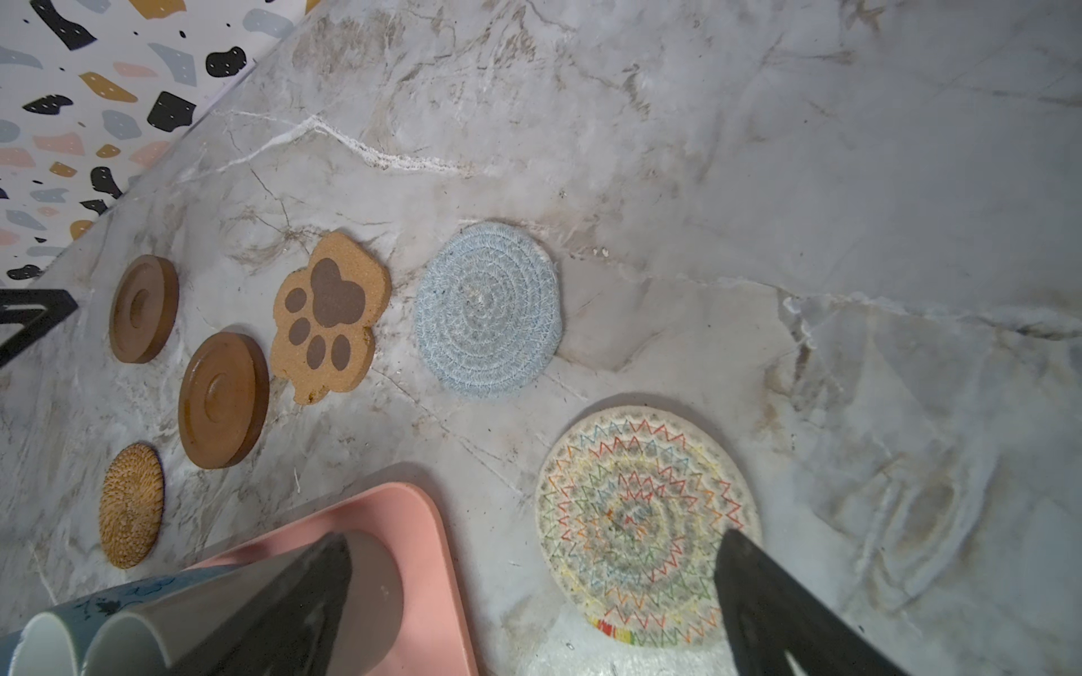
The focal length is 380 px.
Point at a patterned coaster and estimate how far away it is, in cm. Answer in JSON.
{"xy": [644, 491], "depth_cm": 18.8}
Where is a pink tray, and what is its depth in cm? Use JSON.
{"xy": [396, 512], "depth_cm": 24.4}
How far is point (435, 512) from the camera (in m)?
0.227
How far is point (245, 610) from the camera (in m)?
0.069
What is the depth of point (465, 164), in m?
0.267
